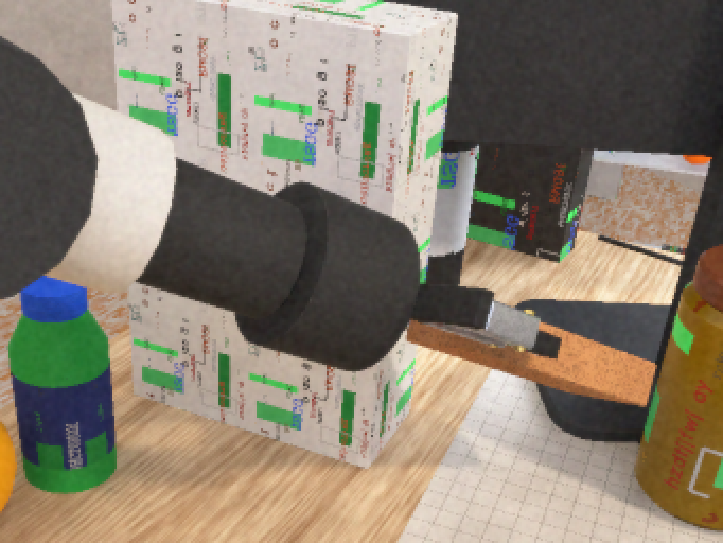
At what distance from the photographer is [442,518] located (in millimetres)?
471

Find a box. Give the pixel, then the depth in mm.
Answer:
[268,128], 453 mm

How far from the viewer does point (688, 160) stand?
2.326m

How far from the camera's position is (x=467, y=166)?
2.146 feet

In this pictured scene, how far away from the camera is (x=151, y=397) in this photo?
21.59 inches

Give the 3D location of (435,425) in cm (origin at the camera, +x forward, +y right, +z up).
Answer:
(54.9, 4.4, -9.1)

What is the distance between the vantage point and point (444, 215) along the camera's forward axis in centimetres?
66.1

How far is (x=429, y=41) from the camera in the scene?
43.4cm

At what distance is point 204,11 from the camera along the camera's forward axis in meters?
0.444

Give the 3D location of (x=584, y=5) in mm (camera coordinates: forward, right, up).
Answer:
(521, 118, 139)

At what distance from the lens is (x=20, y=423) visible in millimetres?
459
